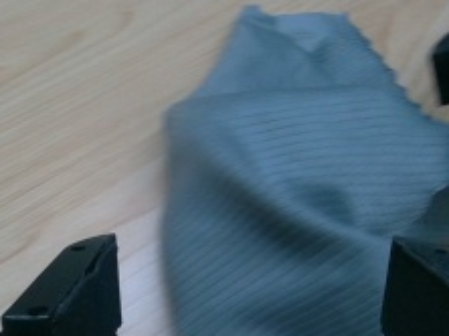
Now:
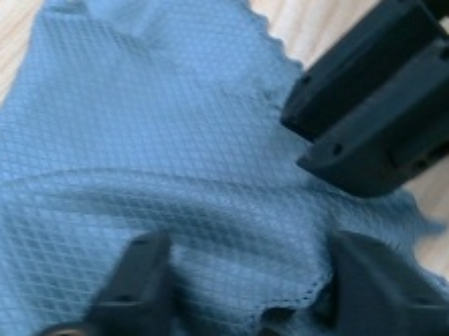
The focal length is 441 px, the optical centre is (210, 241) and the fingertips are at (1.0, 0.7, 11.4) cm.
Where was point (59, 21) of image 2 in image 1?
[258, 26]
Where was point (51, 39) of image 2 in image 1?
[252, 34]
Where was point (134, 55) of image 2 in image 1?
[309, 63]
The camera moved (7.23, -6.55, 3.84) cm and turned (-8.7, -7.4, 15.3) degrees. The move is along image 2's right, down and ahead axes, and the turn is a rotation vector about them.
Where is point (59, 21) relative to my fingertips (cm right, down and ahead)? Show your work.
Same point in image 1: (258, 26)
Lens distortion: small
With the camera's turn undone = (258, 26) rotated by (8.7, 7.4, -15.3) degrees = (248, -82)
Disparity in x = 248 - 59 = 189 px
Pixels from centre = 248 - 210 = 38 px
Depth = (focal length × move right - pixels from centre × move ahead) / disparity = (441 × 7.23 - 38 × 3.84) / 189 = (3188.43 - 145.92) / 189 = 3042.51 / 189 = 16.1 cm
Right of the camera = (x - centre x) × depth / focal length = (59 - 210) × 16.1 / 441 = -5.5 cm
Down from the camera = (y - centre y) × depth / focal length = (21 - 241) × 16.1 / 441 = -8.0 cm
From the fingertips = (right, down, depth) - fingertips = (-5.5, -8.0, 16.1) - (1.0, 0.7, 11.4) = (-6.5, -8.7, 4.7) cm
Between the fingers? no
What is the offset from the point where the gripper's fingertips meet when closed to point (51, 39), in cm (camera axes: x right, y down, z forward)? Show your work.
Same point in image 1: (252, 34)
Lens distortion: small
With the camera's turn undone = (252, 34) rotated by (8.7, 7.4, -15.3) degrees = (244, -70)
Disparity in x = 244 - 51 = 193 px
Pixels from centre = 244 - 210 = 34 px
Depth = (focal length × move right - pixels from centre × move ahead) / disparity = (441 × 7.23 - 34 × 3.84) / 193 = (3188.43 - 130.56) / 193 = 3057.87 / 193 = 15.8 cm
Right of the camera = (x - centre x) × depth / focal length = (51 - 210) × 15.8 / 441 = -5.7 cm
Down from the camera = (y - centre y) × depth / focal length = (39 - 241) × 15.8 / 441 = -7.2 cm
From the fingertips = (right, down, depth) - fingertips = (-5.7, -7.2, 15.8) - (1.0, 0.7, 11.4) = (-6.7, -7.9, 4.4) cm
Between the fingers? no
